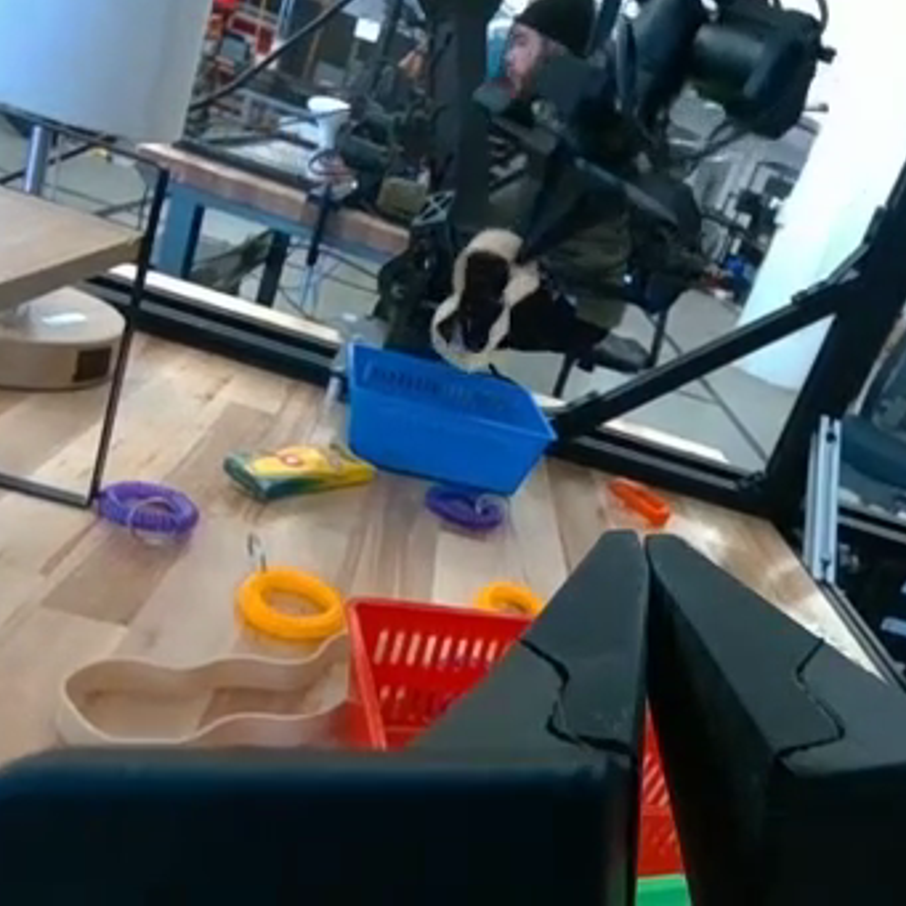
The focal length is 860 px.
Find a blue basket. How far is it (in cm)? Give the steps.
Position in the image: (450, 426)
Edges: (352, 401), (546, 448)
Size in the image = √((546 - 352)² + (448 - 401)²) = 200 px
True size ≈ 14.0 cm
Distance from the camera = focal length · true size / size in the image = 860 · 14.0 / 200 = 60.2 cm
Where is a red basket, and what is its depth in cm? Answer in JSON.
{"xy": [426, 644], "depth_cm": 36.1}
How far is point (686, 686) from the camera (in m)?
0.081
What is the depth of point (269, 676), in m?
0.365
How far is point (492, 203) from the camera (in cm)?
65.1
